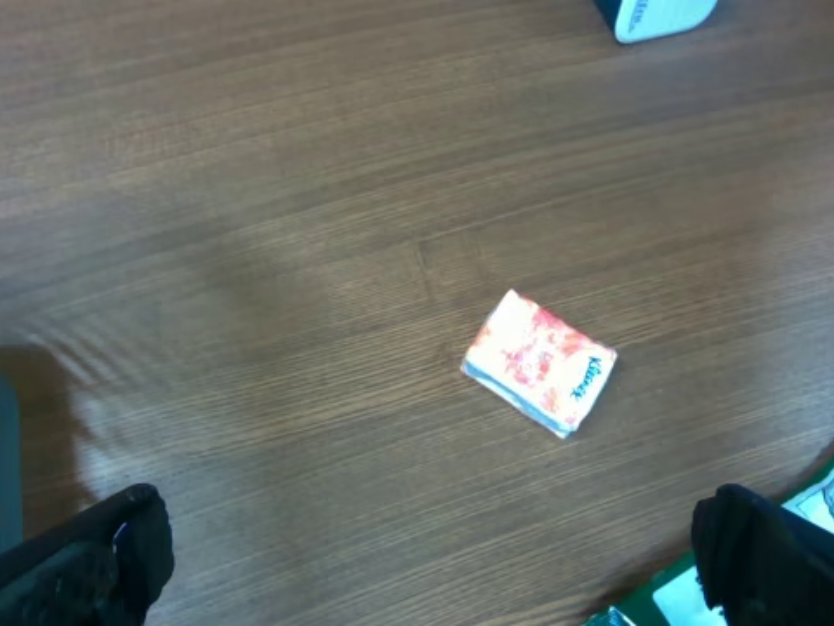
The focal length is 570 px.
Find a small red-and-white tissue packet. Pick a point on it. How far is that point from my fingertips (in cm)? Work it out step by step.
Where the fingertips would meet: at (435, 514), depth ≈ 9.5 cm
Small red-and-white tissue packet: at (534, 359), depth ≈ 31.6 cm
Forward = object depth - fingertip depth = 31.6 - 9.5 = 22.1 cm
Right of the fingertips ≈ 5.3 cm
Down from the fingertips ≈ -0.9 cm
Distance = √(forward² + right² + down²) = √(22.1² + 5.3² + (-0.9)²) = 22.7 cm
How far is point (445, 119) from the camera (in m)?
0.402
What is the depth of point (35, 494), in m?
0.298
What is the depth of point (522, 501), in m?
0.314
